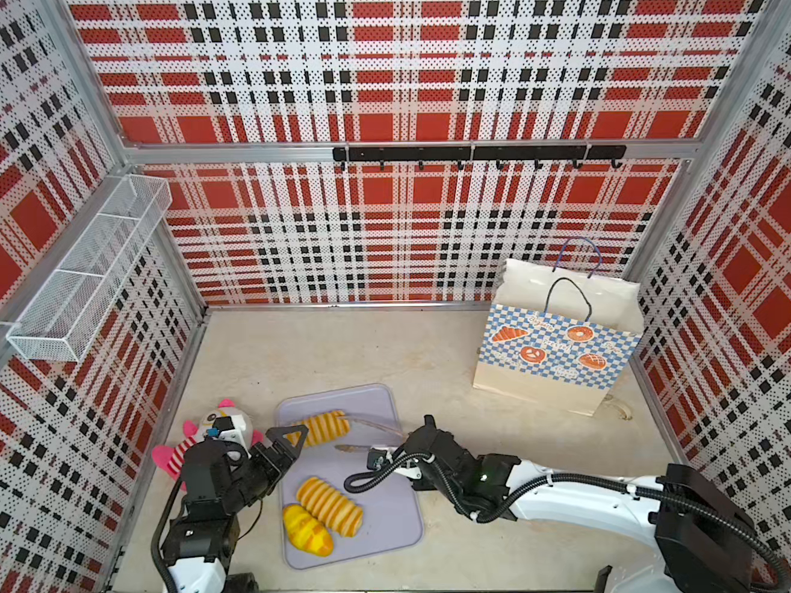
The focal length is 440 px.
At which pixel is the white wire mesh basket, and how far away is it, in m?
(61, 323), 0.692 m
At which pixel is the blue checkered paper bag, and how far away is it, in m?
(558, 334), 0.865 m
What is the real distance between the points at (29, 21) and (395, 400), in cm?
92.8
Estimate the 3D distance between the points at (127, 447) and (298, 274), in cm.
58.2
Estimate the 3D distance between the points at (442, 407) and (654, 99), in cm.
75.1
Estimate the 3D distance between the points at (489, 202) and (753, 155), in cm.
49.1
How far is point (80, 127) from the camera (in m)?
0.81
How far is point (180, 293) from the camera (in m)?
1.18
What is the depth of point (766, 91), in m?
0.78
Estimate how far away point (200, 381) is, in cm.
108.9
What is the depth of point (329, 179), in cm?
98.5
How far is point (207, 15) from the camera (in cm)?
74.6
